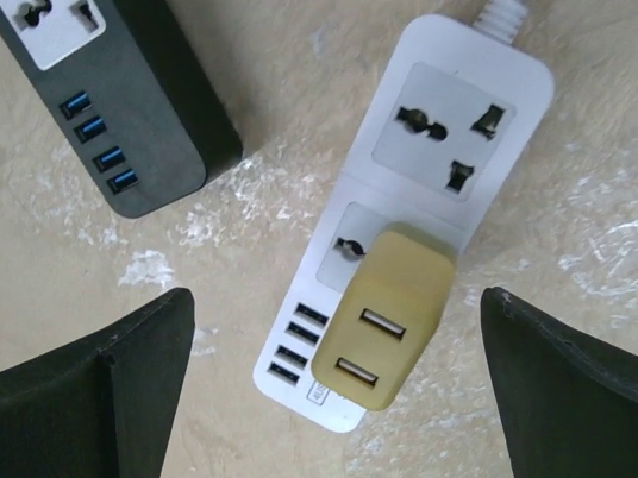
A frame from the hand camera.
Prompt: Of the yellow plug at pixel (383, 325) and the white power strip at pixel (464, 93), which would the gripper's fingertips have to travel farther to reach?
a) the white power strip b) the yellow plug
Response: a) the white power strip

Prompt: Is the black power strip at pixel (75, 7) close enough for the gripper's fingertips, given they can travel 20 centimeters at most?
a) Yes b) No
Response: a) Yes

